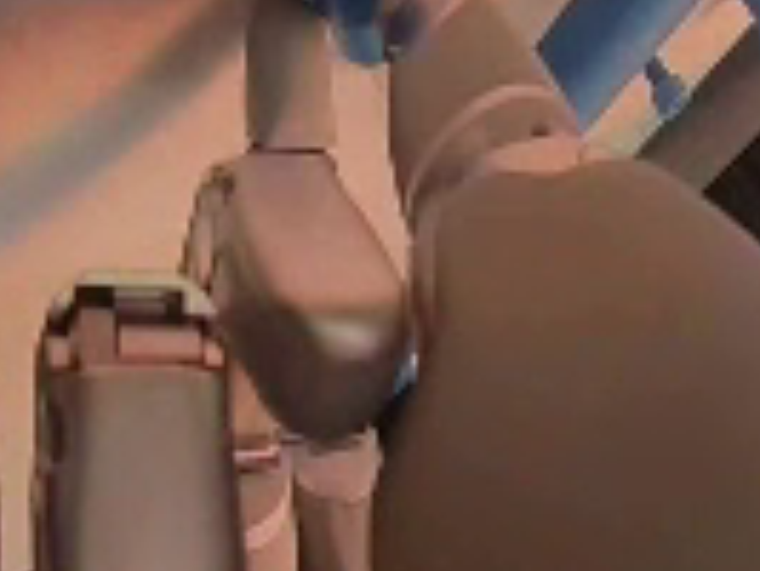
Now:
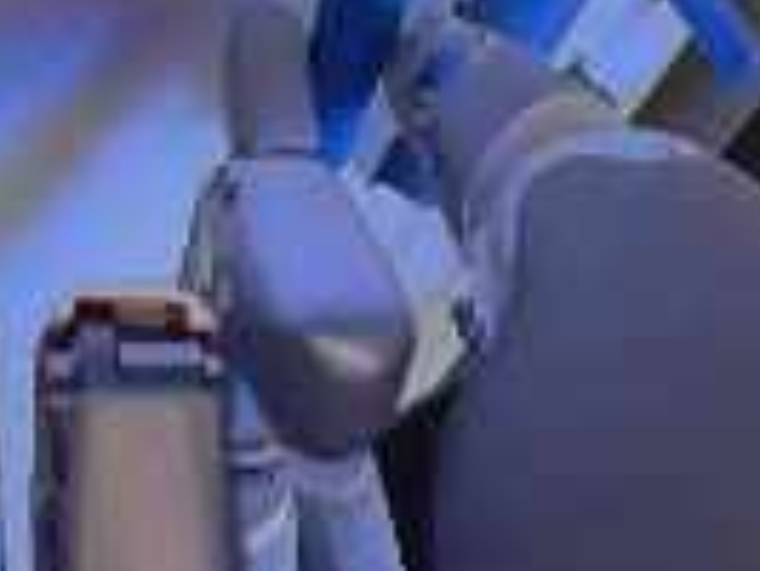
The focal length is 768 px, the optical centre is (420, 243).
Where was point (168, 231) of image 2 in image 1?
hidden
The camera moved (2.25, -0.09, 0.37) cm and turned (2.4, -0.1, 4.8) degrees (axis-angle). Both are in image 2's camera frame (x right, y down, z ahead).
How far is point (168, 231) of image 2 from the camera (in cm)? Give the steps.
Same point in image 1: hidden, so can't triangulate
Depth ≈ 17.0 cm
